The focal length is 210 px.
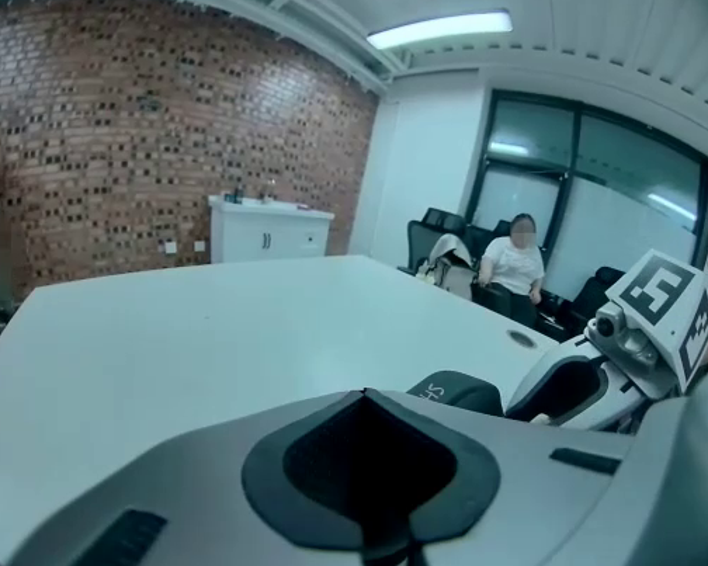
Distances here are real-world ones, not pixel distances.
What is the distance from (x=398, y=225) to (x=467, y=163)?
986 millimetres

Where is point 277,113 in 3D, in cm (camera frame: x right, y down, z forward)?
(-71.1, -156.7, 160.3)

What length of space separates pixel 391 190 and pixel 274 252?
1.54m

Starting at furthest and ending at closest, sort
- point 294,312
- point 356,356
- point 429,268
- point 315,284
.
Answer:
1. point 429,268
2. point 315,284
3. point 294,312
4. point 356,356

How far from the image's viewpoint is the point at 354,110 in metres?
2.12

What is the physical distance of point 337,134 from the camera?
2.13 metres

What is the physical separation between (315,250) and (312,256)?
60 millimetres

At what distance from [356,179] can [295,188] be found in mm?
887

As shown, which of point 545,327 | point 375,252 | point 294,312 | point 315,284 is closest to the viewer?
point 294,312

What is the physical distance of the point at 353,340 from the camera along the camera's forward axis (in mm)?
266

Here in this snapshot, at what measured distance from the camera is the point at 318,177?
7.228ft

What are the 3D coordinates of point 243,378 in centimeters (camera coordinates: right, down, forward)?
(-10.2, 8.8, 17.5)

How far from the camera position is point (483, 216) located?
6.674ft

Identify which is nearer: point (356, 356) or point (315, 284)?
point (356, 356)

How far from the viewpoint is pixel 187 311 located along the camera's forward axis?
237 mm

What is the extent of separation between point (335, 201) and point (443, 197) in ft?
4.11

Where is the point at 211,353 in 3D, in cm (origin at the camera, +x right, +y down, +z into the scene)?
(-14.7, 7.2, 19.1)

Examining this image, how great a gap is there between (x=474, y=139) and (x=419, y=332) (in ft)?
7.41

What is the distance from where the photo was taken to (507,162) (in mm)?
1726

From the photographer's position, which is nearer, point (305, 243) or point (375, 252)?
point (305, 243)

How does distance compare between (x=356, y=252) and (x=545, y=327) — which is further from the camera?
(x=356, y=252)

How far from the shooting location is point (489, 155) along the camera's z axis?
182.0 cm

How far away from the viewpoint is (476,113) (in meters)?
1.58
